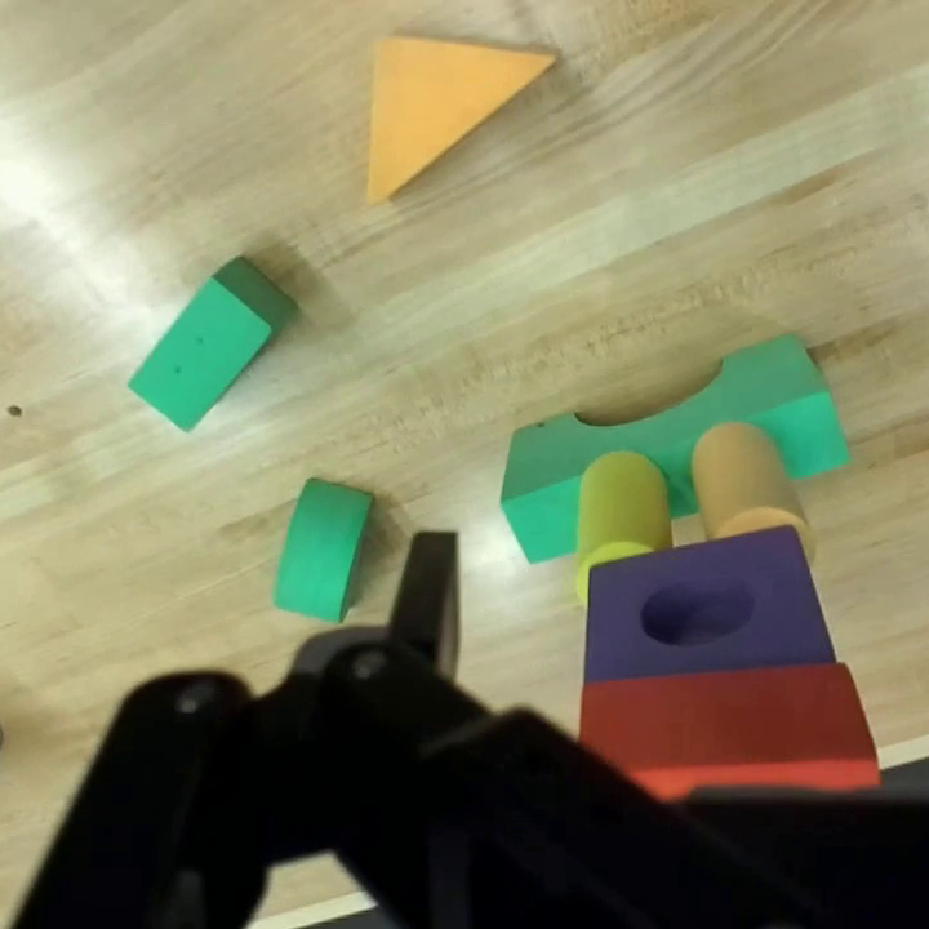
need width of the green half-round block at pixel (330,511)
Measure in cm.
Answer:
3.8
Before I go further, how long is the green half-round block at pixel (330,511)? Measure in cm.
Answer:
7.1
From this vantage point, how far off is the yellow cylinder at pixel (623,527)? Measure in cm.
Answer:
35.9
